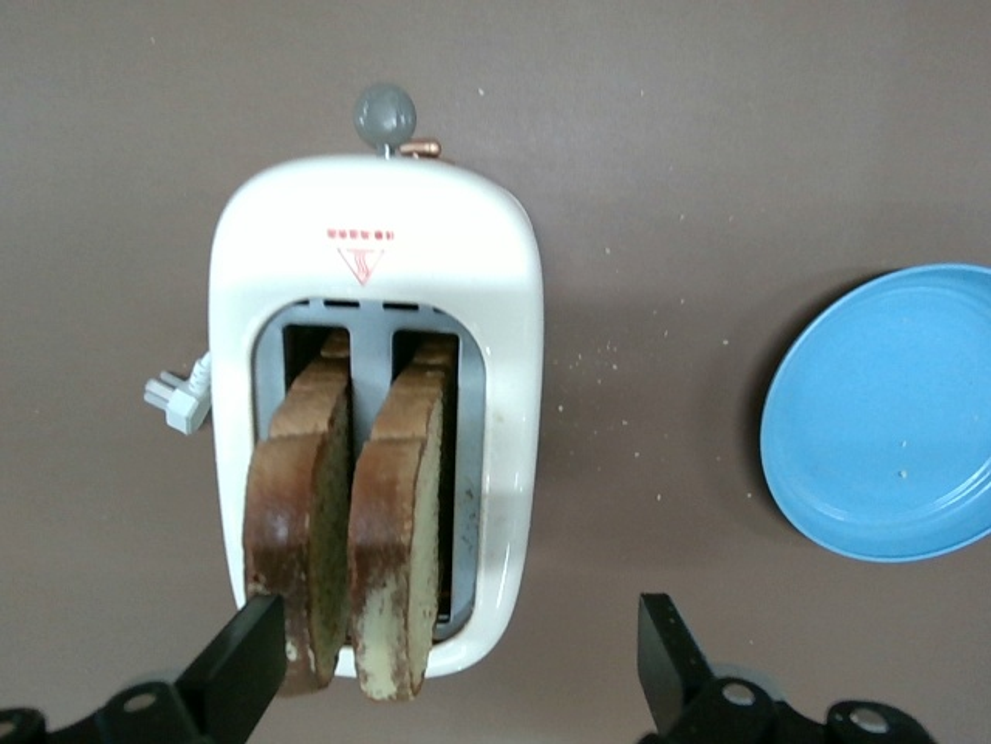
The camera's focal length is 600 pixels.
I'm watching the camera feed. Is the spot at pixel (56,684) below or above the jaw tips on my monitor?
Below.

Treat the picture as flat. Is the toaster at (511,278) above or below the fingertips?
Above.

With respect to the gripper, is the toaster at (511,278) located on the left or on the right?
Right.

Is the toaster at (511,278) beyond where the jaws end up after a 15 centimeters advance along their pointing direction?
No.

